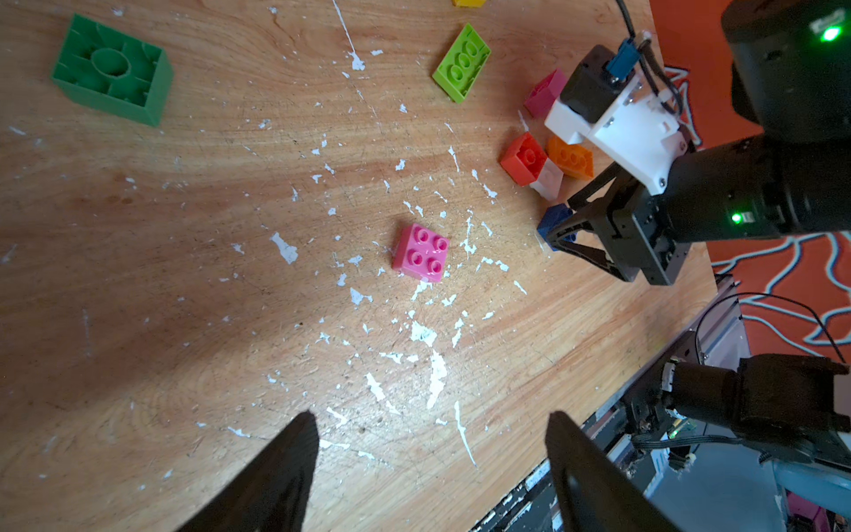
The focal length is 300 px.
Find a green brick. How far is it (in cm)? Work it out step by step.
Pixel: (113, 72)
Endpoints: (101, 110), (128, 36)
Apparent span = sqrt((128 - 101)**2 + (110 - 36)**2) = 79 px
True span ~ 3.6 cm
Distance from the camera = focal length * true span / apparent span = 300 * 3.6 / 79 = 13.7 cm
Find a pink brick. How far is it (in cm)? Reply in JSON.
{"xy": [423, 248], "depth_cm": 21.2}
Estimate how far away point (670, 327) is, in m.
0.41
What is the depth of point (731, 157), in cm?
18.0
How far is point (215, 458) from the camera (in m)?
0.16
